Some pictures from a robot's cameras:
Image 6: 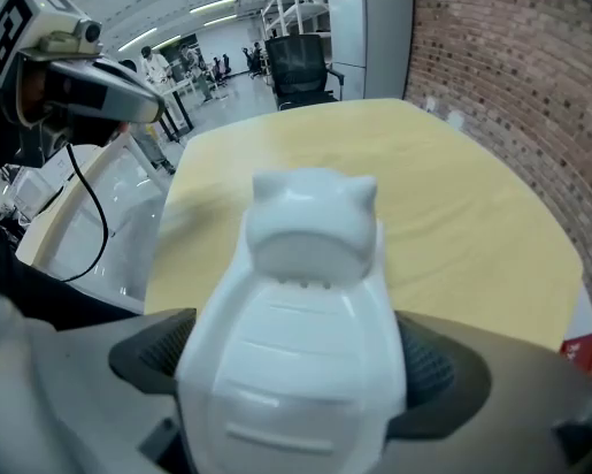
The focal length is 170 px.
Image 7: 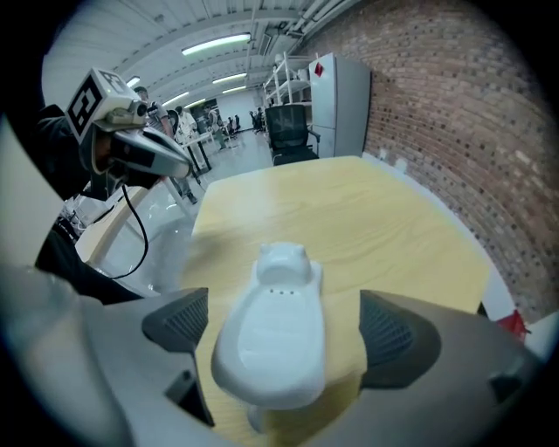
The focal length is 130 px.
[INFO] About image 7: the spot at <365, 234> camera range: 196 mm.
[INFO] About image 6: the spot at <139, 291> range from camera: 1002 mm.
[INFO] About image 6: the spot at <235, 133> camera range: 311 mm.
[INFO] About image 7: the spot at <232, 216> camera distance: 274 mm.
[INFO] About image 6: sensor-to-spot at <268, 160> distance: 232 mm.
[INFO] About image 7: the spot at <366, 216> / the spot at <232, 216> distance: 271 mm.
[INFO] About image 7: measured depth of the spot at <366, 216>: 225 mm.
